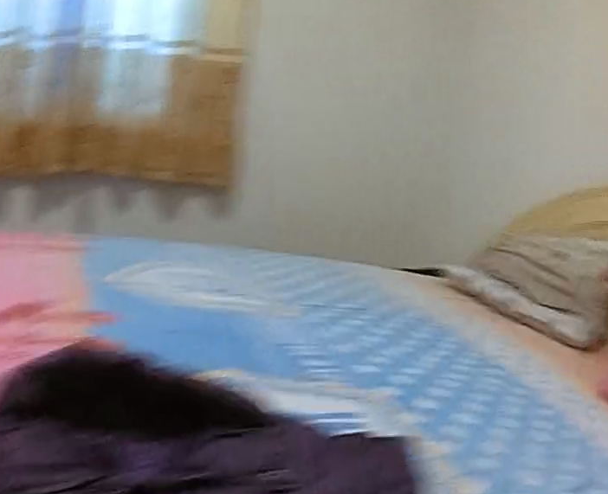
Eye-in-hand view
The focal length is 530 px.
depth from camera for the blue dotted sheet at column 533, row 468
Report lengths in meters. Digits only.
0.574
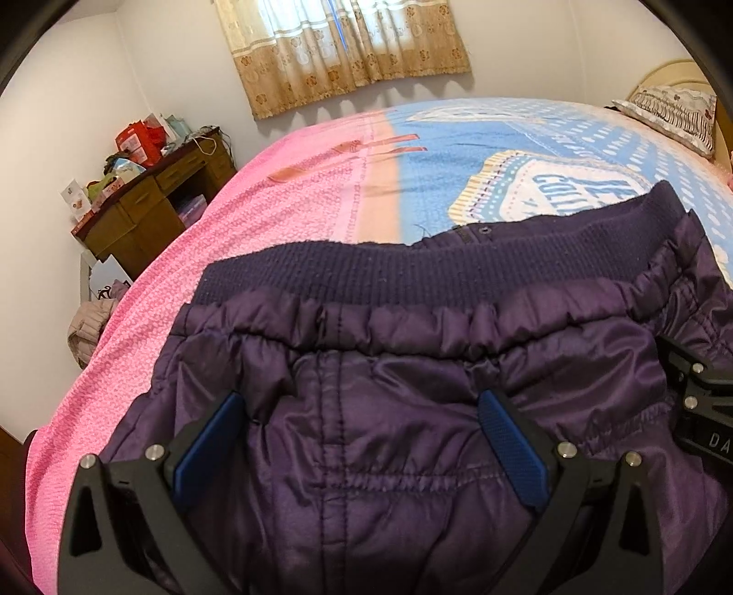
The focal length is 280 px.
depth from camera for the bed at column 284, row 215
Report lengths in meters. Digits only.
0.307
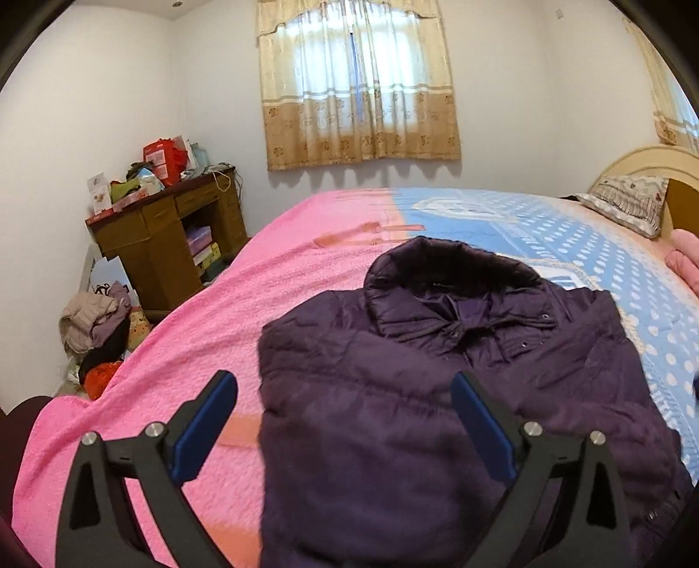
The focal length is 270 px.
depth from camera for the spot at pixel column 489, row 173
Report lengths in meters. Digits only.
1.710
